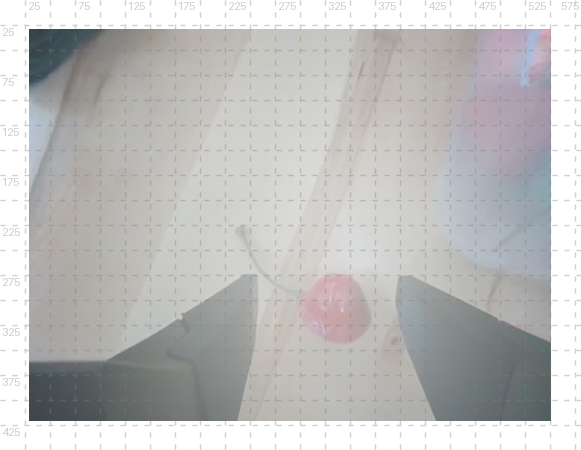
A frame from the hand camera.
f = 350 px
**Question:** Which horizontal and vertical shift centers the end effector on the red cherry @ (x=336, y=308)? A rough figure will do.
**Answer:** 0 cm right, 1 cm down

